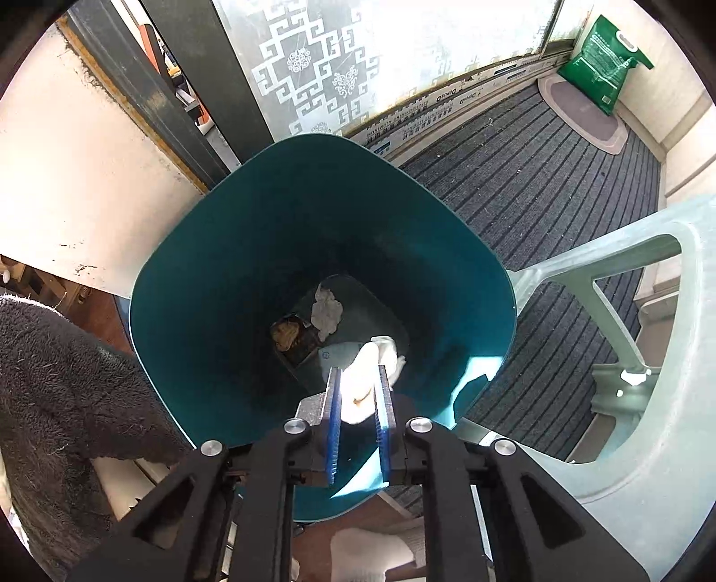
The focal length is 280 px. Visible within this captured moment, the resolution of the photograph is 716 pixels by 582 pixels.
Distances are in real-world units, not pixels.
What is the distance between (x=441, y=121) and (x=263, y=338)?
53.1cm

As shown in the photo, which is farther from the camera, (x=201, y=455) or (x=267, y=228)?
(x=267, y=228)

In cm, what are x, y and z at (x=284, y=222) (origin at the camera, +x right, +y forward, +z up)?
(-7.3, 26.0, 7.9)

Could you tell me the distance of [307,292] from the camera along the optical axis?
1.399 feet

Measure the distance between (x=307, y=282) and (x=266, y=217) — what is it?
0.188 meters

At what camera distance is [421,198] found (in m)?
0.170

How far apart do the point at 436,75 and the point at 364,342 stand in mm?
478

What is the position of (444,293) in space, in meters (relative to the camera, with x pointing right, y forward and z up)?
(0.075, 0.232, 0.007)

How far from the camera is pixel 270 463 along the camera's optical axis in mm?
59

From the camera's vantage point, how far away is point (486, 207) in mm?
466

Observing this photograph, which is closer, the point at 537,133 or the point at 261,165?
the point at 261,165

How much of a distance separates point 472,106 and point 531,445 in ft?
2.341

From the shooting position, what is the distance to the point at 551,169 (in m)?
0.478

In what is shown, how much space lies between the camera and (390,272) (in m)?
0.303

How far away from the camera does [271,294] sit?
35.8cm

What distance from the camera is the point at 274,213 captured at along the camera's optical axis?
0.781 ft

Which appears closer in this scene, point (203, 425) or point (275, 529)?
point (275, 529)

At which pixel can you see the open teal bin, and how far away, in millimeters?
(188, 250), 188 millimeters
